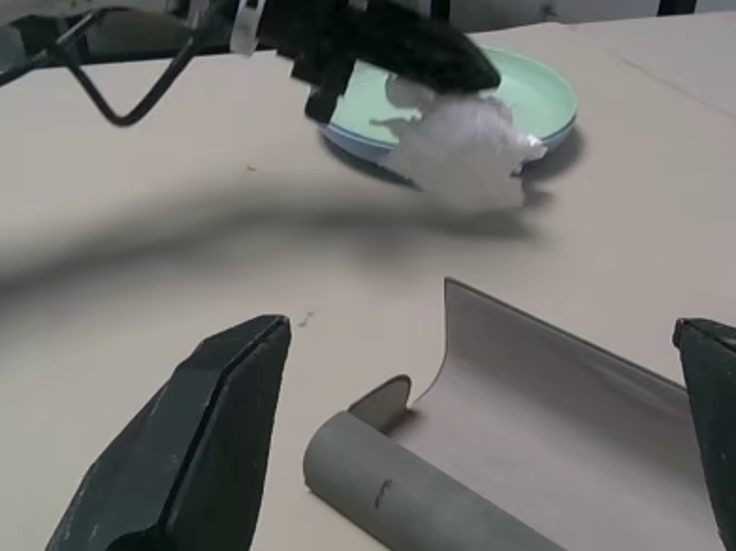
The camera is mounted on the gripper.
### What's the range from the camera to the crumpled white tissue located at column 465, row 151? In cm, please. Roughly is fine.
38

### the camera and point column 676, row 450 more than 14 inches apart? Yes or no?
no

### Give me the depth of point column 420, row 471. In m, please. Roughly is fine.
0.24

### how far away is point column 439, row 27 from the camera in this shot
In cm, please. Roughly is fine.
36

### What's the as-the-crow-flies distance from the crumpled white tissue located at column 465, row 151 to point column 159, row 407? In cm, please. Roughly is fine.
31

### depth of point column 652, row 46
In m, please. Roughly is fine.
0.75

